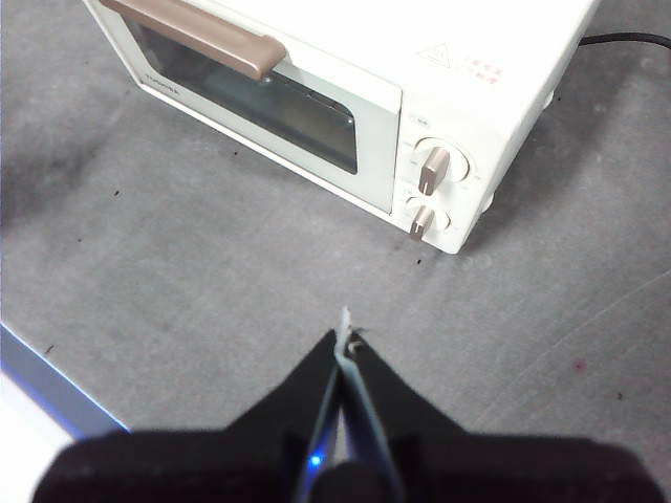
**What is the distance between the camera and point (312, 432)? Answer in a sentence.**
The estimated depth of point (312, 432) from the camera is 3.2 inches.

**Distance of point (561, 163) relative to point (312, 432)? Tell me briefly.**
Straight-line distance, point (312, 432) to point (561, 163): 17.9 inches.

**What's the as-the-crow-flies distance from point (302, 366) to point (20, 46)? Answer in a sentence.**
The 3D distance between point (302, 366) and point (20, 46) comes to 24.8 inches.

